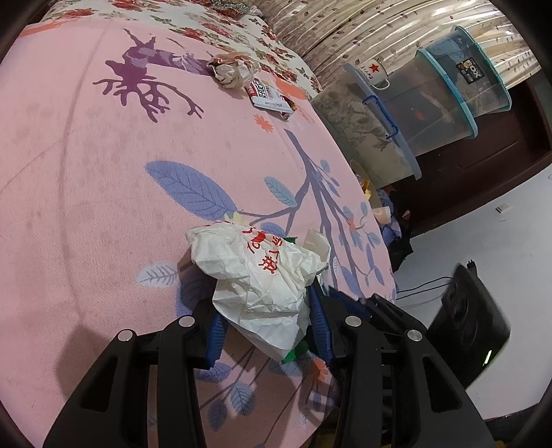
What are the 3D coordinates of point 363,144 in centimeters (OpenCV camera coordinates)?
(31.3, -29.2, 62.0)

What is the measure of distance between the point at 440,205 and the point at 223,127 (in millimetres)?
1596

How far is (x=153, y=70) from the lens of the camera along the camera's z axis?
0.486 feet

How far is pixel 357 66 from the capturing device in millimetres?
513

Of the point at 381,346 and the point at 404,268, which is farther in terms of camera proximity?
the point at 404,268

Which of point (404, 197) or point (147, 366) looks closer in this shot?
point (147, 366)

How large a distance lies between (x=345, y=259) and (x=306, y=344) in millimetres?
154

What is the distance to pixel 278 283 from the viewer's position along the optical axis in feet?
0.297

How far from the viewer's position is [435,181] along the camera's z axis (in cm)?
117.6

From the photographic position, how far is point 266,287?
0.087m

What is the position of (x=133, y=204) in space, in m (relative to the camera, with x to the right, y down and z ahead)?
(-0.079, -0.015, 0.102)

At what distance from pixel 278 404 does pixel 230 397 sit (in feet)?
0.142

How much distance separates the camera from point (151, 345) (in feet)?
0.210

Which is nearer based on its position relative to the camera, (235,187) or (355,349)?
(355,349)

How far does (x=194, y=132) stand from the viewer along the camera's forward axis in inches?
6.23

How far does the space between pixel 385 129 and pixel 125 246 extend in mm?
726

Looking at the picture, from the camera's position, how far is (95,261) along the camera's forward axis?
7.7cm

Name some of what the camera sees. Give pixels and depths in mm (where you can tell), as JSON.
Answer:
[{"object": "crumpled white paper bag", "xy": [262, 272], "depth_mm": 90}, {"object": "pink bedsheet", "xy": [103, 179], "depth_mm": 91}, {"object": "floral quilt", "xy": [224, 31]}, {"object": "crumpled beige wad", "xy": [229, 70], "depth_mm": 208}, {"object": "white mug", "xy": [374, 72], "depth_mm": 490}]
